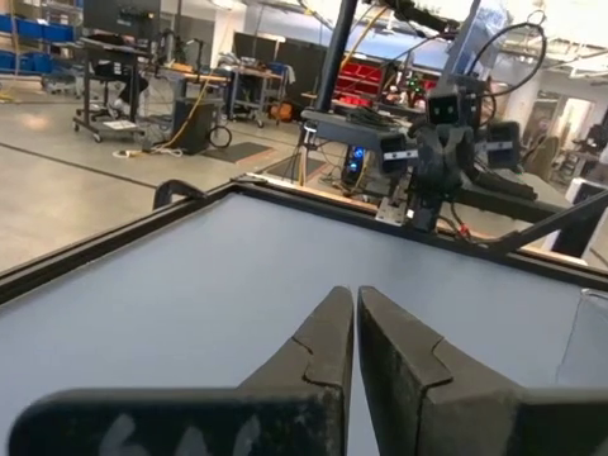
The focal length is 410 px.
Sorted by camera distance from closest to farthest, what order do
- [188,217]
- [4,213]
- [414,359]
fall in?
[414,359] → [188,217] → [4,213]

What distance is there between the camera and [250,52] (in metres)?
5.063

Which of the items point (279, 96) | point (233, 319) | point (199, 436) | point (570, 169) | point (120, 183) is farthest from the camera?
point (279, 96)

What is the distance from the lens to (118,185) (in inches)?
132.40

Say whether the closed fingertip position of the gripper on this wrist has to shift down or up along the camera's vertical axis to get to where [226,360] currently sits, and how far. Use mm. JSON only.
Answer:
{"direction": "down", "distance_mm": 94}

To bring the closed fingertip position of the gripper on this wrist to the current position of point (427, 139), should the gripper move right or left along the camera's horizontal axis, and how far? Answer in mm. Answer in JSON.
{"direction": "right", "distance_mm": 153}

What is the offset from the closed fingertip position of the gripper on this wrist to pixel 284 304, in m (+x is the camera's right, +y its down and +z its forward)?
(-0.035, 0.065, 0.348)

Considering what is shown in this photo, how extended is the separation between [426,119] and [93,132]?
15.891ft

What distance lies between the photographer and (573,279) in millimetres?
688

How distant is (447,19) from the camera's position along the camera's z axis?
120.3cm

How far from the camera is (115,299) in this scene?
41.0 cm

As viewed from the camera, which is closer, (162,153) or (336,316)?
(336,316)

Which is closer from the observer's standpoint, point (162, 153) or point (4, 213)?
point (4, 213)

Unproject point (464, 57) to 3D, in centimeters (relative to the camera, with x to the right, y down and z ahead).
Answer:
(36.7, -39.0, 92.7)

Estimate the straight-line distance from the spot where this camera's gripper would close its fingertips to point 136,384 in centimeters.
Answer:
26.6

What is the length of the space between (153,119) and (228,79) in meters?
1.033

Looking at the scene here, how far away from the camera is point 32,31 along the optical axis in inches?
194.78

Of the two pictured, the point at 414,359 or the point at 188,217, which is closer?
the point at 414,359

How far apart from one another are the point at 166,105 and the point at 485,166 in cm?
507.6

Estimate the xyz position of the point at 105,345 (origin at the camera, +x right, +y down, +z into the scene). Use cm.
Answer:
(-16.6, 9.8, 34.6)

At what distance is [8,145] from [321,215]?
161.99 inches

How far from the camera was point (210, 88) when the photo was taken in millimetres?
5011

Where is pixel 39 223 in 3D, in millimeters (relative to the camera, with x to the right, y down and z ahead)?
(-1586, -26, 2501)

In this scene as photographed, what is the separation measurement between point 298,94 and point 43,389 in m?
5.476

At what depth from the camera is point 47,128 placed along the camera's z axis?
460.4 cm

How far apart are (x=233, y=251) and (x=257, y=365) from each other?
22.8 cm

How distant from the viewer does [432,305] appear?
519 mm
